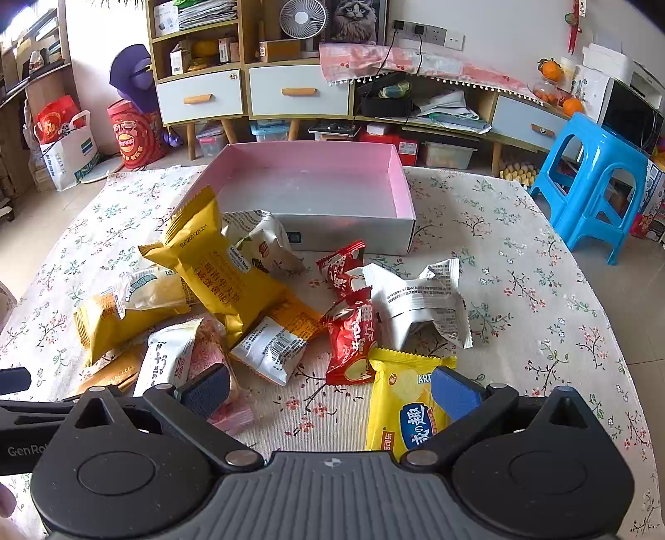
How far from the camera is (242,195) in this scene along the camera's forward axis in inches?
15.30

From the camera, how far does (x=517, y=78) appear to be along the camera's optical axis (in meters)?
0.969

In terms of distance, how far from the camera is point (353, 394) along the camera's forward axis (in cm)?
21.7

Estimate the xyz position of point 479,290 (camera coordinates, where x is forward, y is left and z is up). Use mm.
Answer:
(290, -148, 3)

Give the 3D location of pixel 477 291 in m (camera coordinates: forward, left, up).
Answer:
(0.289, -0.145, 0.002)

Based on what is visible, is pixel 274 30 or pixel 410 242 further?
pixel 274 30

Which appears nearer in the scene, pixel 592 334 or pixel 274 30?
pixel 592 334

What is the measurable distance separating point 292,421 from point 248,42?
1.211 metres

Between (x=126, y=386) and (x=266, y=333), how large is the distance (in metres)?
0.131

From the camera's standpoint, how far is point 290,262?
273 mm

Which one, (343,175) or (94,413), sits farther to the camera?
(343,175)

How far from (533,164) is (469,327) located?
1.414m

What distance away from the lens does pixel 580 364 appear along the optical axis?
0.752ft

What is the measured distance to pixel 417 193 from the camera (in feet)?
1.334

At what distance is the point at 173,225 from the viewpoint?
0.662 feet

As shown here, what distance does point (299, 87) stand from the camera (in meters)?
0.922

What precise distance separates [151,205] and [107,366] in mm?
275

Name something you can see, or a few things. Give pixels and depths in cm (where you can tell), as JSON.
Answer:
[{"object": "yellow chip packet", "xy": [399, 407], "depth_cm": 18.8}, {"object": "white crumpled packet", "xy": [420, 299], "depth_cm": 21.7}, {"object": "red packet", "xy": [353, 337], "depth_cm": 21.6}, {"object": "blue plastic stool", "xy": [599, 179]}, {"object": "empty pink-lined box", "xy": [308, 195], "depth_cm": 38.9}]
